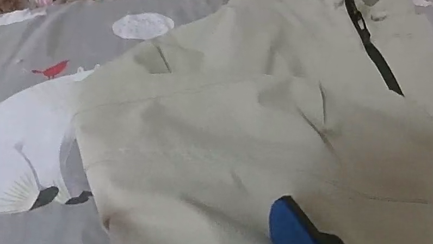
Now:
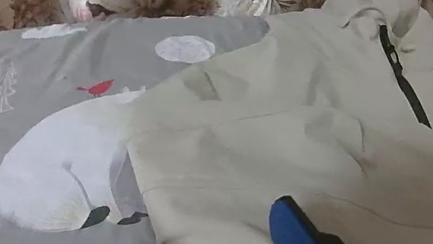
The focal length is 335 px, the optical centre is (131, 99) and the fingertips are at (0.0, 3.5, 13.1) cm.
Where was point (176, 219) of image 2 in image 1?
[115, 196]
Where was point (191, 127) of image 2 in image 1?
[138, 99]
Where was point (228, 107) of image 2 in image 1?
[178, 78]
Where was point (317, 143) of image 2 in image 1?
[274, 113]
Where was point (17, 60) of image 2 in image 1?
out of view
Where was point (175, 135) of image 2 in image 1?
[121, 109]
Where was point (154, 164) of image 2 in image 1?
[98, 139]
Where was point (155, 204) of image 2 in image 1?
[98, 180]
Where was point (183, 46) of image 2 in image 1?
[141, 23]
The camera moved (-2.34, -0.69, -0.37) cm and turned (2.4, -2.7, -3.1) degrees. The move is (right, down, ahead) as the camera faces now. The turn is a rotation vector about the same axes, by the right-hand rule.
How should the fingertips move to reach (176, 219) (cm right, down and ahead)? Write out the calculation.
Same point in image 1: (115, 196)
Lens distortion: small
With the camera's turn undone = (115, 196) rotated by (-2.4, 2.7, 3.1) degrees = (125, 211)
Disparity in x = 125 - 176 = -51 px
Pixels from centre = 125 - 131 = -6 px
Depth = (focal length * move right - pixels from centre * move ahead) / disparity = (335 * (-2.34) - (-6) * (-0.37)) / (-51) = (-783.9 - 2.22) / (-51) = -786.12 / (-51) = 15.4 cm
Right of the camera: about 2.2 cm
Down from the camera: about 5.8 cm
Offset = (right, down, depth) - fingertips = (2.2, 5.8, 15.4) - (0.0, 3.5, 13.1) = (2.2, 2.3, 2.3) cm
Between the fingers? no
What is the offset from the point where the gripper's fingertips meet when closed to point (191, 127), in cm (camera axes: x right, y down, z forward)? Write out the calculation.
Same point in image 1: (138, 99)
Lens distortion: small
With the camera's turn undone = (138, 99) rotated by (-2.4, 2.7, 3.1) degrees = (153, 114)
Disparity in x = 153 - 191 = -38 px
Pixels from centre = 153 - 131 = 22 px
Depth = (focal length * move right - pixels from centre * move ahead) / disparity = (335 * (-2.34) - 22 * (-0.37)) / (-38) = (-783.9 - (-8.14)) / (-38) = -775.76 / (-38) = 20.4 cm
Right of the camera = (x - centre x) * depth / focal length = (191 - 131) * 20.4 / 335 = 3.7 cm
Down from the camera = (y - centre y) * depth / focal length = (127 - 99) * 20.4 / 335 = 1.7 cm
Offset = (right, down, depth) - fingertips = (3.7, 1.7, 20.4) - (0.0, 3.5, 13.1) = (3.7, -1.8, 7.3) cm
Between the fingers? no
